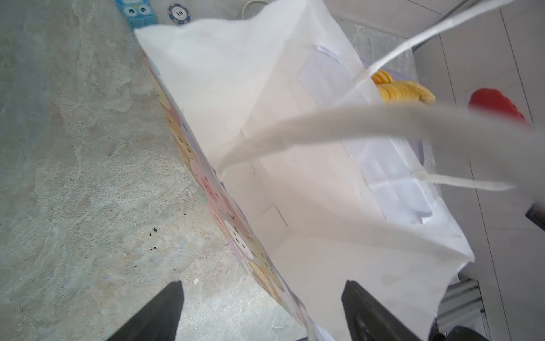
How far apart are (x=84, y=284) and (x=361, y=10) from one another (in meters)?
0.853

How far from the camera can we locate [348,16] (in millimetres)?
543

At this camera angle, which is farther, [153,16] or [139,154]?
[153,16]

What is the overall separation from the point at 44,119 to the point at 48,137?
0.026 meters

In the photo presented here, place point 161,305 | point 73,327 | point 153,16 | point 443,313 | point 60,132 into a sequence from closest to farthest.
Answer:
1. point 161,305
2. point 73,327
3. point 60,132
4. point 153,16
5. point 443,313

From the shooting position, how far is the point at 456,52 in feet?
2.052

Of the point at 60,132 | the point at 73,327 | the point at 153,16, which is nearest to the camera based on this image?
the point at 73,327

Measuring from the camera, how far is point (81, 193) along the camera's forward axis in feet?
0.913

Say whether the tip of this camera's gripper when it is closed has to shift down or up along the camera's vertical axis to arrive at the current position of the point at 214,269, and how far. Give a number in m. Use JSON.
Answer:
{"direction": "down", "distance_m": 0.092}

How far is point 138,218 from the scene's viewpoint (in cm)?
29.7

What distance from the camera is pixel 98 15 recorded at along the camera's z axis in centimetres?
32.3

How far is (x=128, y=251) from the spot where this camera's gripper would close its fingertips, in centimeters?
28.6

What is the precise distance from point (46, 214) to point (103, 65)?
0.228 m

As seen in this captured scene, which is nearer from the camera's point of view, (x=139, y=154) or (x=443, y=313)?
(x=139, y=154)

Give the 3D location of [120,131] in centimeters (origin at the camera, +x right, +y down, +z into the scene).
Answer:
(-23.3, -7.1, 30.7)

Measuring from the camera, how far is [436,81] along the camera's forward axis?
65.4 cm

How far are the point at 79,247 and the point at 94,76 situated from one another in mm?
248

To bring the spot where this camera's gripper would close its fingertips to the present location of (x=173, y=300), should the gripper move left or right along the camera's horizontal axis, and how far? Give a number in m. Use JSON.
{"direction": "left", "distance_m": 0.039}

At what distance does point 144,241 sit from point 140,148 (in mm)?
139

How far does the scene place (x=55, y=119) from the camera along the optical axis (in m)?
0.281

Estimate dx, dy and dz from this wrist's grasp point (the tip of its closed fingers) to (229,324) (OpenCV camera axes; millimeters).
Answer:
(-59, 176, 223)

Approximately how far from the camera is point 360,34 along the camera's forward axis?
1.790ft

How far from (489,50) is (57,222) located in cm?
107.2

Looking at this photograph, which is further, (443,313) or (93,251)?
(443,313)

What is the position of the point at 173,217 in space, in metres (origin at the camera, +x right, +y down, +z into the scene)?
(-0.151, 0.060, 0.313)

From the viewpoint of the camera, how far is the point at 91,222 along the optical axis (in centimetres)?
27.7

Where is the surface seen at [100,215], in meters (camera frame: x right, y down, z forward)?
(-0.244, 0.050, 0.282)
